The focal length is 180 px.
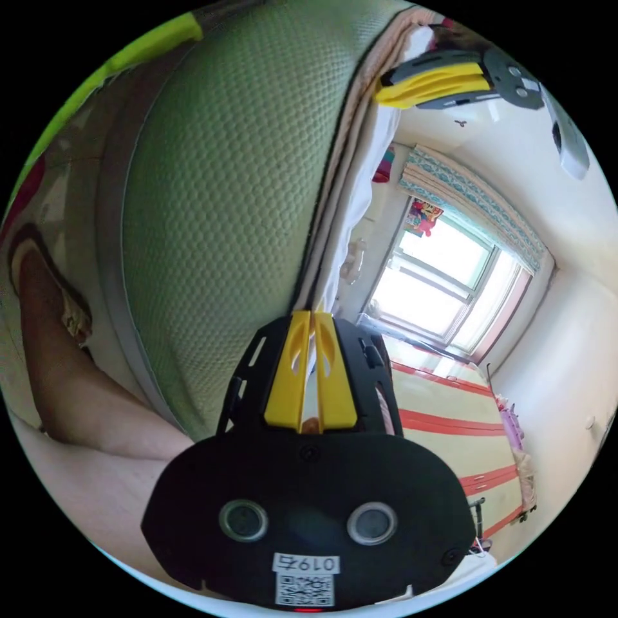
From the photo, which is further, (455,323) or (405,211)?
(455,323)

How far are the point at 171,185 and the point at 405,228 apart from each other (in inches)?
103.85

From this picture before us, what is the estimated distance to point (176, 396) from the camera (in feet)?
0.766

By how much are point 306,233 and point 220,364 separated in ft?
0.596

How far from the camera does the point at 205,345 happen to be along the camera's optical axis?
179 mm

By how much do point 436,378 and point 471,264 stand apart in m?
2.060

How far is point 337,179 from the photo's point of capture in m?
0.156

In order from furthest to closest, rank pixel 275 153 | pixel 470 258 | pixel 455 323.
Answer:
pixel 455 323 > pixel 470 258 > pixel 275 153

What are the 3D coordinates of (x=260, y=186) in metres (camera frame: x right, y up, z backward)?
(-0.041, 0.099, -0.119)

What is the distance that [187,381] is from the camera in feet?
0.692

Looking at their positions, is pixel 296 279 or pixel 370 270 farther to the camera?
pixel 370 270

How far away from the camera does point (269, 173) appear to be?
0.115 m

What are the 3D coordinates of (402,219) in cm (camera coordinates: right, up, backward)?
(113.5, 118.6, -196.8)

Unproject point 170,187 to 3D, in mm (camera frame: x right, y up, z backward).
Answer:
(-111, 96, -93)

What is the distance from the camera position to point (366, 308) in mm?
2657

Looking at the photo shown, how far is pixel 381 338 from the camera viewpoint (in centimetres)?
214.3

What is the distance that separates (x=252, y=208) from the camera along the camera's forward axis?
0.414 feet

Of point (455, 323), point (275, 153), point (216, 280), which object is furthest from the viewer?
point (455, 323)

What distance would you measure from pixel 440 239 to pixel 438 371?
1.880 meters

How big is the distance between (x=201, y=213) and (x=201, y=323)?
106mm

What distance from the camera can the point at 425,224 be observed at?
204.3 centimetres

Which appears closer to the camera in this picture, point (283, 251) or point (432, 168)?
point (283, 251)
